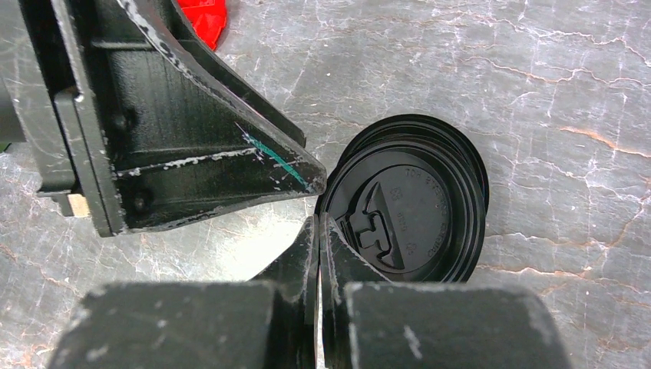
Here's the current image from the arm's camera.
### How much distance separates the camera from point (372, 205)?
15.9cm.

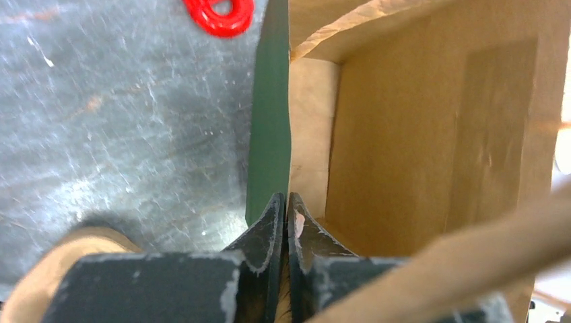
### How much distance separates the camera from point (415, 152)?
24.6cm.

